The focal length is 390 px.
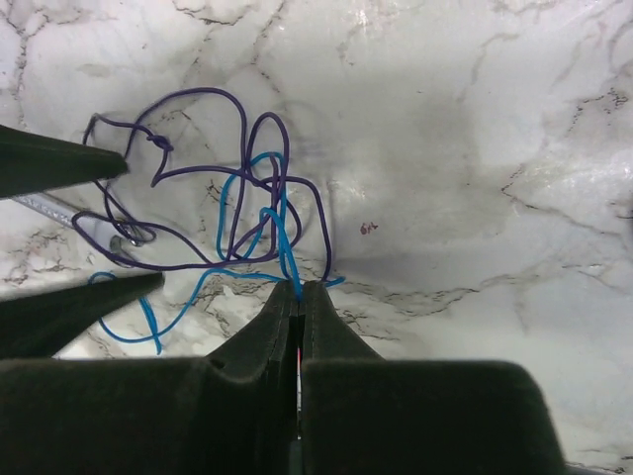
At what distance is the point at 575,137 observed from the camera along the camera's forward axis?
11.7cm

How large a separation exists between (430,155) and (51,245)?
0.749ft

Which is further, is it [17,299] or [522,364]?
[522,364]

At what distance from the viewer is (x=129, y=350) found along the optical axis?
24.9 centimetres

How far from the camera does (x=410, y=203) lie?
143 millimetres

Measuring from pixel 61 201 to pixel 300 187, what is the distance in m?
0.149

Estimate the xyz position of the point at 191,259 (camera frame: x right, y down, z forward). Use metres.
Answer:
(-0.064, 0.010, 0.196)

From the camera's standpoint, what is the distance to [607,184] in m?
0.118

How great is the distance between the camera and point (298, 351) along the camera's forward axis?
88mm

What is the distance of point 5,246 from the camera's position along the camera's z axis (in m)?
0.254

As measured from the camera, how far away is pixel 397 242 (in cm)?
15.1

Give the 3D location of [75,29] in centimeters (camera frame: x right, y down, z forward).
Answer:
(-10.6, -9.2, 16.7)

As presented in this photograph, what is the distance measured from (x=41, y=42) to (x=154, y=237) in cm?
10.2

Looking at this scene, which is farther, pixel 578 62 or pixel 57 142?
pixel 57 142

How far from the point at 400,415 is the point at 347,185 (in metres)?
0.124

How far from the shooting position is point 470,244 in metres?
0.141

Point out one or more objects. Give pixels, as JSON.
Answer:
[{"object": "blue cable", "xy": [286, 247]}, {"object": "purple cable", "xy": [159, 142]}]

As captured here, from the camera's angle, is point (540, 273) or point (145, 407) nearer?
point (145, 407)
